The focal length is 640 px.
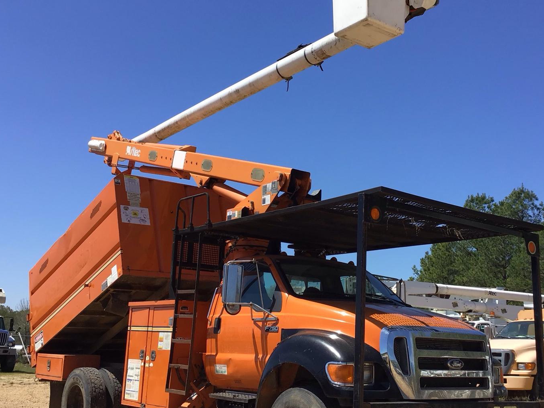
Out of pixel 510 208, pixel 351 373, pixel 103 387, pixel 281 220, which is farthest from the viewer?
pixel 510 208

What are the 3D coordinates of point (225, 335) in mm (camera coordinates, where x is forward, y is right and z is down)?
(7030, -499, 1435)

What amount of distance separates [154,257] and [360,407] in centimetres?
478

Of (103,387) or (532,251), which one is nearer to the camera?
(532,251)

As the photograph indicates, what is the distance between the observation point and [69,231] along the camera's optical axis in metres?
10.1

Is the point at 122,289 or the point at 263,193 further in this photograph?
the point at 122,289

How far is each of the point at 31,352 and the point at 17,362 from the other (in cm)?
2548

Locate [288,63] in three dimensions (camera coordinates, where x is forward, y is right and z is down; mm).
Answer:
(6802, 183, -1501)

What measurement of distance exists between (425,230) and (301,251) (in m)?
1.92

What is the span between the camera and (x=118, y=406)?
29.3ft

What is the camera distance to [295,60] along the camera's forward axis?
6688 mm

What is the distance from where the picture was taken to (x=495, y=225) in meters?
6.33

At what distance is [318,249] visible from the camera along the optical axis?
27.2 feet

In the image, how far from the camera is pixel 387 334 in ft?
17.7

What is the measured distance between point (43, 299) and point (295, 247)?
4.72 meters

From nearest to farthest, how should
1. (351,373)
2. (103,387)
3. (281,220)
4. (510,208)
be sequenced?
(351,373) → (281,220) → (103,387) → (510,208)

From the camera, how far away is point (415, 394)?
5262 millimetres

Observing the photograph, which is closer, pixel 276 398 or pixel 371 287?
pixel 276 398

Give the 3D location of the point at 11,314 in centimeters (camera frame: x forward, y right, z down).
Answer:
(5650, -2230, 951)

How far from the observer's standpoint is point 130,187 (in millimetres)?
8969

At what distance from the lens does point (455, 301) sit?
20.4 m

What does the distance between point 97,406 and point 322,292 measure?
4009mm

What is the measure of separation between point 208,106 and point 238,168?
1.05m
